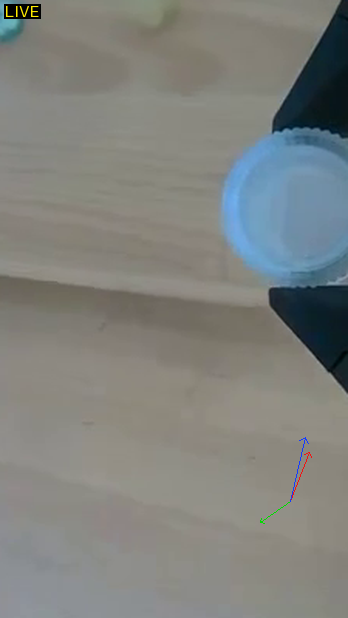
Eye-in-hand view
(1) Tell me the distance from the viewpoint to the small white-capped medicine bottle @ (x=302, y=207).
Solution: 3.8 inches.
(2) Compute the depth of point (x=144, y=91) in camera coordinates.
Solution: 9.0 inches.
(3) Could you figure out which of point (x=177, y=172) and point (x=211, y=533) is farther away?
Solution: Point (x=211, y=533).
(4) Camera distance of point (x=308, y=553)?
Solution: 10.1 inches.
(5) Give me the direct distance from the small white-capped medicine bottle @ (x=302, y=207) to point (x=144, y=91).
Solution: 6.4 inches.
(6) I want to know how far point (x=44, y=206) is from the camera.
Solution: 9.8 inches.
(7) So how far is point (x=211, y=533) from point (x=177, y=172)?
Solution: 7.3 inches.
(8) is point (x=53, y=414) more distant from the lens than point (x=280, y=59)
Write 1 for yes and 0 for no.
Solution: 1
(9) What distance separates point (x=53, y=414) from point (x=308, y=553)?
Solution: 6.1 inches.
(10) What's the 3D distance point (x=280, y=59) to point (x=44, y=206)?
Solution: 5.2 inches.
